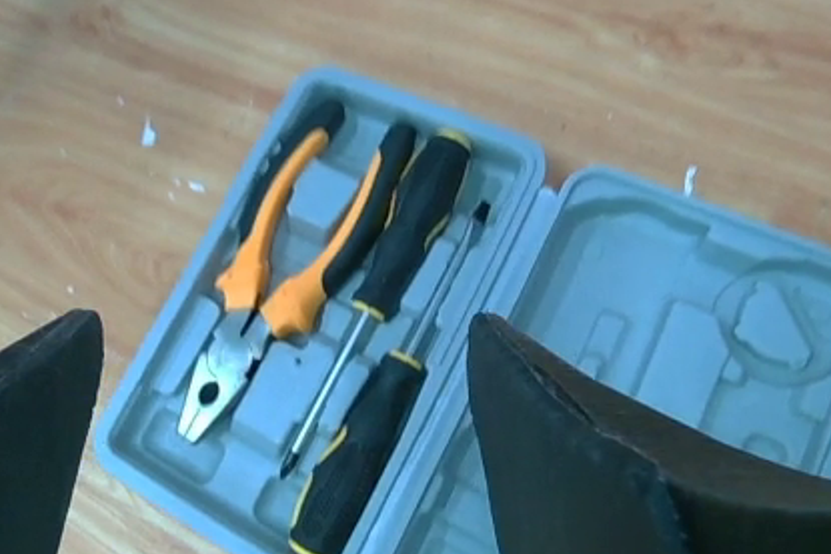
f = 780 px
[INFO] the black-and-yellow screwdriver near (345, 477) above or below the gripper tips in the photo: below
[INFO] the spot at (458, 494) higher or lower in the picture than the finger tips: lower
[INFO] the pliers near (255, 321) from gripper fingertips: 18 cm
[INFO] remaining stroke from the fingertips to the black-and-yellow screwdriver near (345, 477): 4 cm
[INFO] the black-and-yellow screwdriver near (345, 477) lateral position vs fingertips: 2 cm right
